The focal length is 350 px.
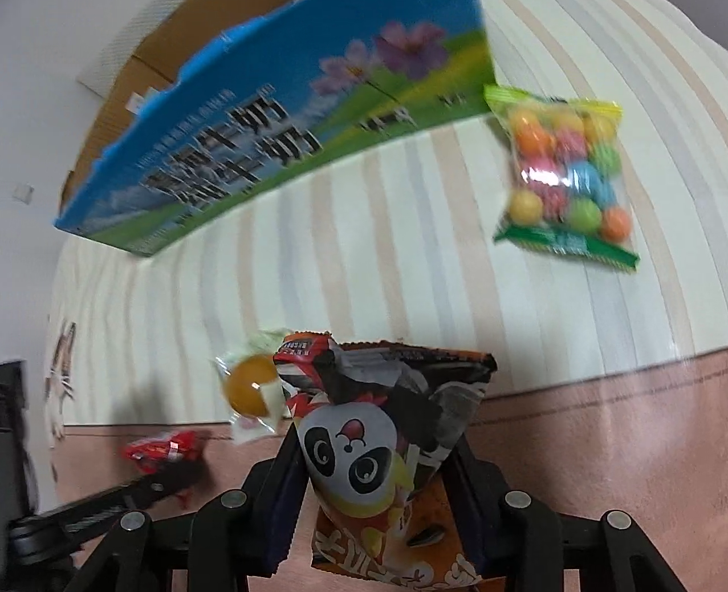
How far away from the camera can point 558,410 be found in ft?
0.45

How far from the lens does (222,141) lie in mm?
198

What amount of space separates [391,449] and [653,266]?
14.2 cm

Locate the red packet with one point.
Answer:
(163,446)

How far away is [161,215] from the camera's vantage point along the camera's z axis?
0.26m

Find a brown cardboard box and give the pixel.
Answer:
(149,68)

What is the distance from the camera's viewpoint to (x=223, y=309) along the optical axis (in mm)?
235

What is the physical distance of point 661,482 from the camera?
0.10 m

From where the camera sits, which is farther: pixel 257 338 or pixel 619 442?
pixel 257 338

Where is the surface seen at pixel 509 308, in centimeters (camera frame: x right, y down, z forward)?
(6.6, 0.5, 15.2)

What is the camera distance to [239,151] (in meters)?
0.21

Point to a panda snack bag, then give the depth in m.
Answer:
[382,455], 0.079 m

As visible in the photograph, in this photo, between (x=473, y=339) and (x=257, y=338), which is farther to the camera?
(x=257, y=338)

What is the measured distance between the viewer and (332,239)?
20.7 cm

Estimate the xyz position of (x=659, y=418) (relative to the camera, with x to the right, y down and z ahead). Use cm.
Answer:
(13.5, 5.1, 11.1)

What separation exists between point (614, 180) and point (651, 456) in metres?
0.13

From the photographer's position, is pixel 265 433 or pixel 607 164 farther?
pixel 265 433

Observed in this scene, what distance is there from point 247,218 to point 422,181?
130 mm

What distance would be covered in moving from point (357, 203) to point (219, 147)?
0.326 feet

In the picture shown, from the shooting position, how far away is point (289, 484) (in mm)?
78
